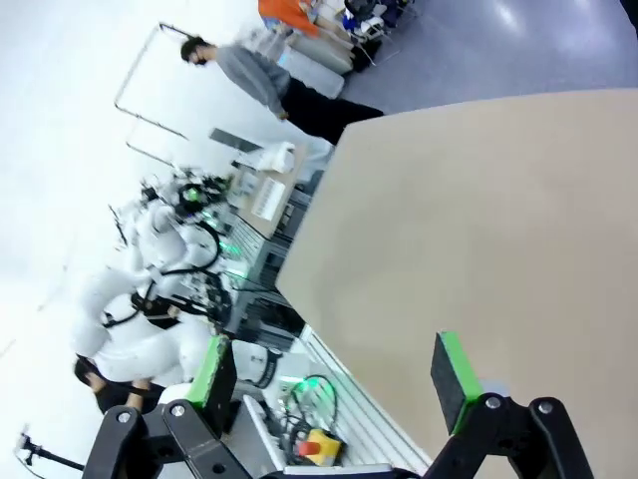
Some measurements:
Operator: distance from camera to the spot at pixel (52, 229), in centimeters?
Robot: 341.6 centimeters.
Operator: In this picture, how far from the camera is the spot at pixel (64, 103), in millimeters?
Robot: 3035 millimeters.
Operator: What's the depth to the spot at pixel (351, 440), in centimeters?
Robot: 79.5 centimeters.
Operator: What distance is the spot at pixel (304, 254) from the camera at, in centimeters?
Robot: 109.0 centimeters.
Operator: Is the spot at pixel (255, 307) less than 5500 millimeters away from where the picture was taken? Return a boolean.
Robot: True
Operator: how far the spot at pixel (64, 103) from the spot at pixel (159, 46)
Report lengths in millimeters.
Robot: 1235 millimeters.
